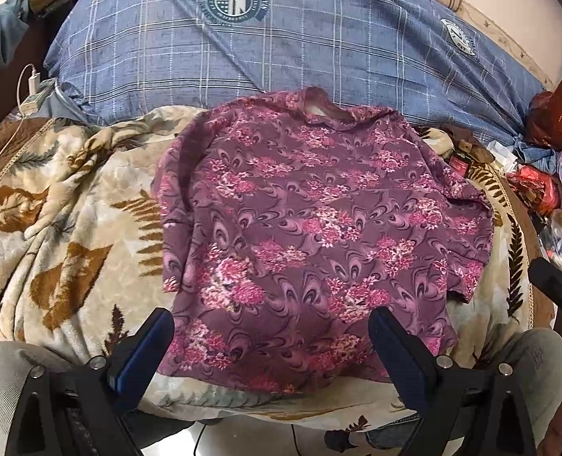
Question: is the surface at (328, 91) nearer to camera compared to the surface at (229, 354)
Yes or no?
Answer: No

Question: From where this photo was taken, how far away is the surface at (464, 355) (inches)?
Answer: 8.6 inches

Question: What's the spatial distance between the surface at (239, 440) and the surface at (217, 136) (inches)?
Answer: 26.0 inches

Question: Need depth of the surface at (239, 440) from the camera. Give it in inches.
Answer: 17.0 inches

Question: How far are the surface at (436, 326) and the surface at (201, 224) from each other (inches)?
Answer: 9.6 inches

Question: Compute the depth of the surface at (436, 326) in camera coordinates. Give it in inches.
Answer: 7.7 inches

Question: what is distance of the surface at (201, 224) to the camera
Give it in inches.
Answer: 8.1 inches

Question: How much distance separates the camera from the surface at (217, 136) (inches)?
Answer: 14.5 inches

